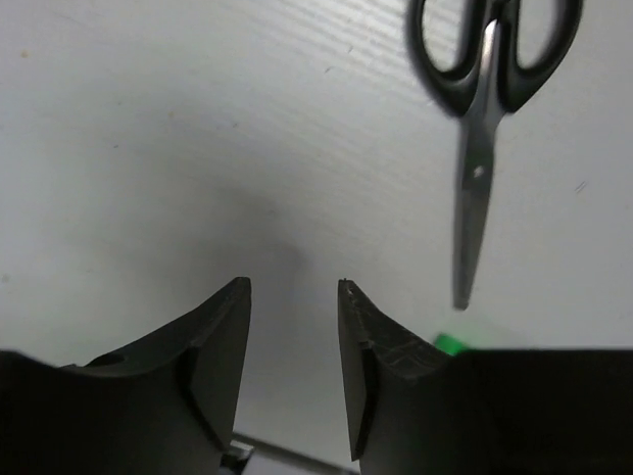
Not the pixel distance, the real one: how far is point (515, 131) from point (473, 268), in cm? Somewhere around 6.7 cm.
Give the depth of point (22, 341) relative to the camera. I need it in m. The camera is 0.211 m from point (22, 341).
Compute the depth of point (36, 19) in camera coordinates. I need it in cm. I'd estimate 15.9 cm.
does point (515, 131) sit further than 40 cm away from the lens No
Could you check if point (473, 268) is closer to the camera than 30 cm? Yes
